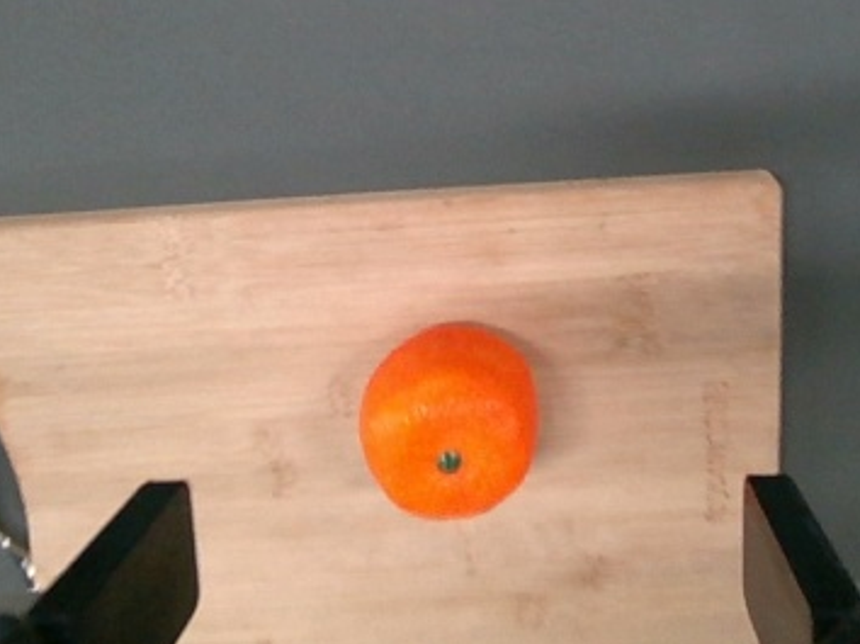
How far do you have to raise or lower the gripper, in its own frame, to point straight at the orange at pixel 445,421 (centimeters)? Go 3.7 centimeters down.
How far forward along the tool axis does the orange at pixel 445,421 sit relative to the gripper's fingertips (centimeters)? That'd be 16.6 centimeters.
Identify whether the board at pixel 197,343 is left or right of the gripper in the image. The answer is left.
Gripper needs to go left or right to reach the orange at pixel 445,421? Left, as far as I can tell.
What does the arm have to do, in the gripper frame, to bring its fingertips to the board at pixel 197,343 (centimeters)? Go 12.7 centimeters left, 2.3 centimeters down and 21.9 centimeters forward.
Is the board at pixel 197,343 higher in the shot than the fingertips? Yes.
